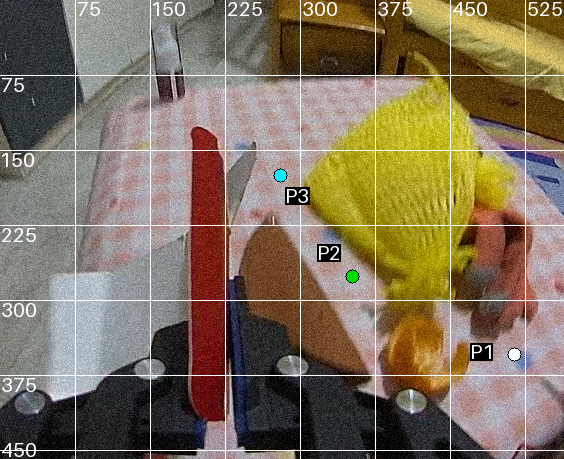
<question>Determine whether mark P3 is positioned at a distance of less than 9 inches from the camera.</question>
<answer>No</answer>
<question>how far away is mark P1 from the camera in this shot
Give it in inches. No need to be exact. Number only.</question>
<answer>8</answer>
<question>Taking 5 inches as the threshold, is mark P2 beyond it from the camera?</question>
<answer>Yes</answer>
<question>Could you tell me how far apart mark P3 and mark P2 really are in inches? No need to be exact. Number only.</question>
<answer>5</answer>
